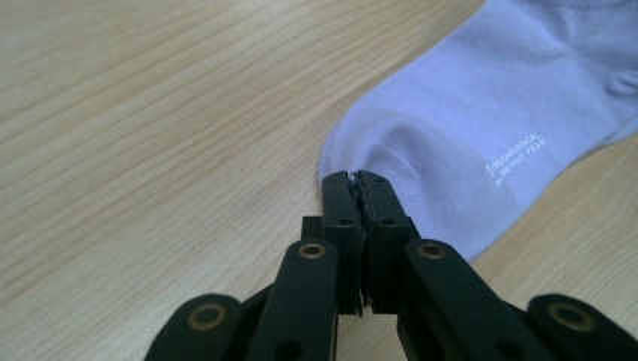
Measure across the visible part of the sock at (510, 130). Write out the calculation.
Actual size ≈ 8.3 cm
Edges: (440, 41), (550, 181)
Apparent size = √((550 - 440)² + (181 - 41)²) = 178 px
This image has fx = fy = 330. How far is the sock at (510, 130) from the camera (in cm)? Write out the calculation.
Depth = focal length · actual size / apparent size = 330 · 8.3 / 178 = 15.4 cm
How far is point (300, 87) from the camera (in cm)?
16.1
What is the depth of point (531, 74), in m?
0.154
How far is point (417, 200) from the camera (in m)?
0.115
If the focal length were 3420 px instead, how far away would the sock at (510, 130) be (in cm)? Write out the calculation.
Depth = focal length · actual size / apparent size = 3420 · 8.3 / 178 = 159.5 cm
